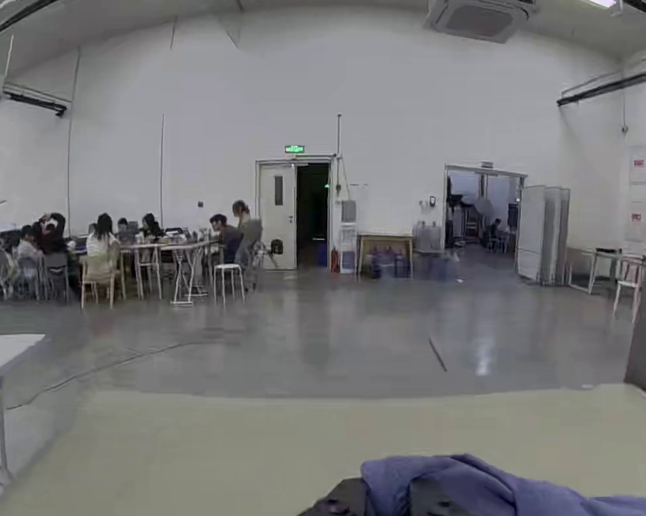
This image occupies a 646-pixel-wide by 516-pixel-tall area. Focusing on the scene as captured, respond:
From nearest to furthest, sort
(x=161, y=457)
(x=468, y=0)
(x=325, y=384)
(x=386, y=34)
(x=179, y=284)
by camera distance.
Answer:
(x=161, y=457) < (x=325, y=384) < (x=468, y=0) < (x=179, y=284) < (x=386, y=34)

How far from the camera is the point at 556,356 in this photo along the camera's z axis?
263.9 centimetres

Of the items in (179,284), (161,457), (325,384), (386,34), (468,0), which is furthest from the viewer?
(386,34)

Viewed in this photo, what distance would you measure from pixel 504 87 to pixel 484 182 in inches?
84.45

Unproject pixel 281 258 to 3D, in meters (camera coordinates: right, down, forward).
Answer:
(-0.812, 0.001, 7.215)

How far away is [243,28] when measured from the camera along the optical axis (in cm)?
669.7

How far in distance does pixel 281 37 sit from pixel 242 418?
24.679 feet

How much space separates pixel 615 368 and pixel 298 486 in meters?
2.941

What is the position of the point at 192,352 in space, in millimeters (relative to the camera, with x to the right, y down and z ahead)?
(-1105, 741, 2940)

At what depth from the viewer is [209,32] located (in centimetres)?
672.9

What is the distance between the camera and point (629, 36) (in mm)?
5020

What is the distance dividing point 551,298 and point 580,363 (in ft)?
9.199

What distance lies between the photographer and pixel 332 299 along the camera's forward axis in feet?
16.106

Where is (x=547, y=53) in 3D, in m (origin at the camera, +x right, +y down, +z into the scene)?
(4.508, -4.716, 6.367)

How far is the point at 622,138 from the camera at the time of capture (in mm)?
6421

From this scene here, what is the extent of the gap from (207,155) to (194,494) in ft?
23.413

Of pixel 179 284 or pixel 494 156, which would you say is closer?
pixel 179 284

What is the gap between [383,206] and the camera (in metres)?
7.003

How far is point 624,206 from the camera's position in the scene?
21.109 ft

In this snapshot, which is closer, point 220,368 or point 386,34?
point 220,368

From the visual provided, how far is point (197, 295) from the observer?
16.611ft

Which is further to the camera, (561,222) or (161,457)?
(561,222)

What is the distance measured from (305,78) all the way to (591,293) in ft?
21.503
